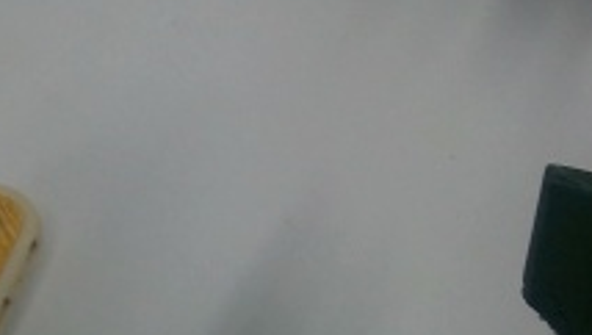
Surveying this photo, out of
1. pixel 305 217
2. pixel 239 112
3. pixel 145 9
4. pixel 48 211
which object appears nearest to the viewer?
pixel 48 211

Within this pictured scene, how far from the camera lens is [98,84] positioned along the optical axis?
0.762 feet

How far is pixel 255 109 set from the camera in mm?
242

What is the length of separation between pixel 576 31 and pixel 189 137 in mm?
199

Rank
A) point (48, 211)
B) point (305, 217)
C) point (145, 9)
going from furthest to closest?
point (145, 9), point (305, 217), point (48, 211)

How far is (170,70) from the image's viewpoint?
24.4 cm

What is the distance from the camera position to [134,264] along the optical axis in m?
0.194

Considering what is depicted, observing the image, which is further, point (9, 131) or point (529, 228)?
point (529, 228)

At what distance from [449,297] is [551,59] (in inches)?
5.50

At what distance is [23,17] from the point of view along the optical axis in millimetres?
244

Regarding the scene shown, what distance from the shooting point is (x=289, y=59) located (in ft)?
0.856

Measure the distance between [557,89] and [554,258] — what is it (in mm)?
209

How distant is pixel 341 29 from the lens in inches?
10.97

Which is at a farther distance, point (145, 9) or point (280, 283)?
point (145, 9)

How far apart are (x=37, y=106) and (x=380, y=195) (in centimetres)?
13.5

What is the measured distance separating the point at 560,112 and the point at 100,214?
0.648ft

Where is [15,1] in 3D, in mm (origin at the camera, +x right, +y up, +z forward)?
(-124, 74, 248)

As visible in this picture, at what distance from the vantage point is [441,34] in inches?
11.38

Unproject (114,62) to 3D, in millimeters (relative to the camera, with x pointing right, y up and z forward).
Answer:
(-75, 44, 240)

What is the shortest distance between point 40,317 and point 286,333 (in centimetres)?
7.7

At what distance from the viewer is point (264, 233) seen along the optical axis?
21.1 centimetres

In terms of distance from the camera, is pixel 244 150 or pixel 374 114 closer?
pixel 244 150

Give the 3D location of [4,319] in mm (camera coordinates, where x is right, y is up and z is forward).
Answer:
(-90, -47, 174)
